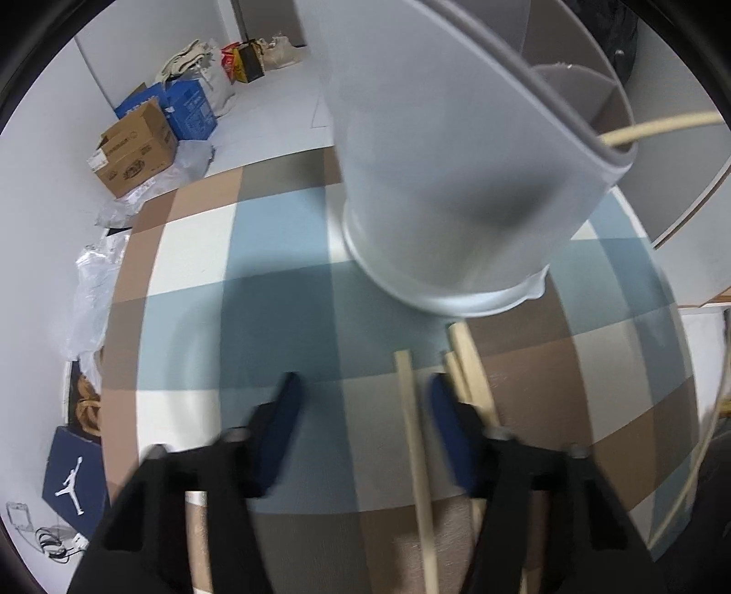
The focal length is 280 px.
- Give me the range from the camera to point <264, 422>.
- The camera sees point <264, 422> at a depth of 3.3 inches.
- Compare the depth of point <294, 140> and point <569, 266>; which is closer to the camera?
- Weighing point <294, 140> against point <569, 266> for camera distance, the nearer is point <569, 266>.
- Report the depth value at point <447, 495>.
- Relative to the camera, point <447, 495> sits at a depth of 4.2 inches.
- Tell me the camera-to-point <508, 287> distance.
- The range from the camera to point <508, 287> is 4.4 inches.
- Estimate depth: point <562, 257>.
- The depth of point <562, 257> is 5.8 inches.
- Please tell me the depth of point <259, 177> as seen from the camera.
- The distance between the lens and point <259, 177> is 7.2 inches.
